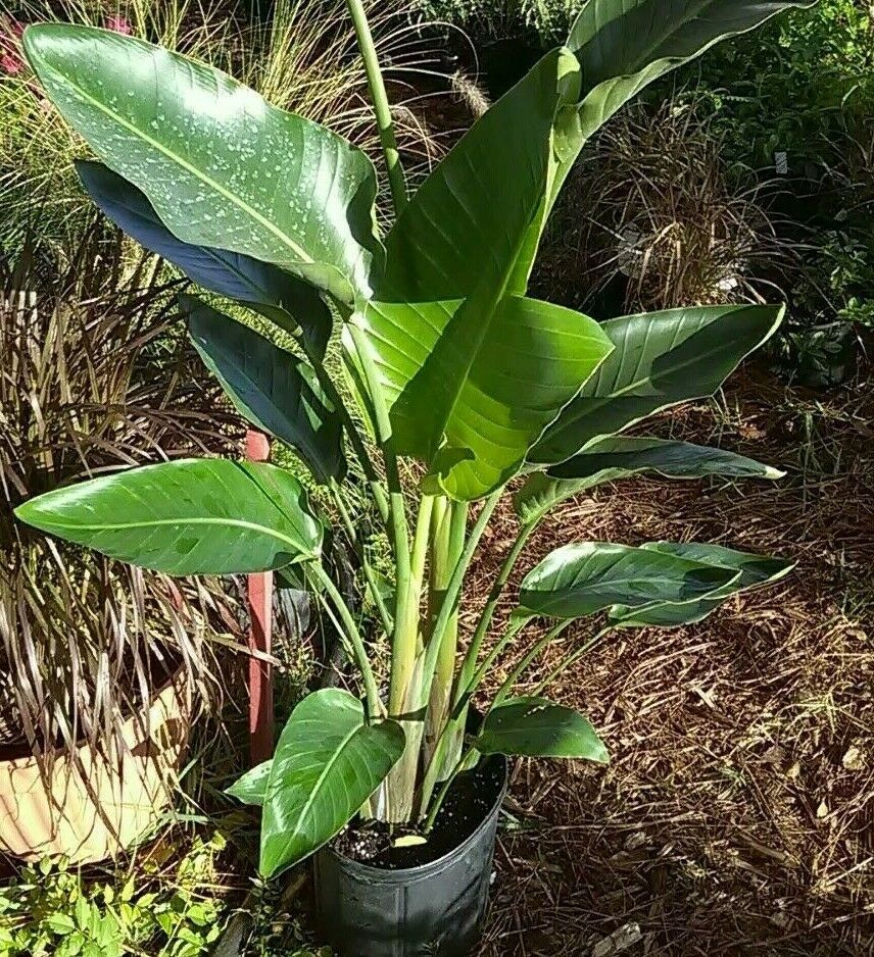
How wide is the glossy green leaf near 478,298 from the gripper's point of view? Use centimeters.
25.5 centimeters

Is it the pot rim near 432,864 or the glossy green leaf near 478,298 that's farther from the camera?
the pot rim

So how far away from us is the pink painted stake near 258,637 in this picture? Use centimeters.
256.8 centimeters

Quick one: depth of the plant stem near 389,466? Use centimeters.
213.0 centimeters

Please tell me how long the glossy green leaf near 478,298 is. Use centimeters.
53.4 centimeters

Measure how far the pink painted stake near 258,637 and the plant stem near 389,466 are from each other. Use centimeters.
56.2 centimeters

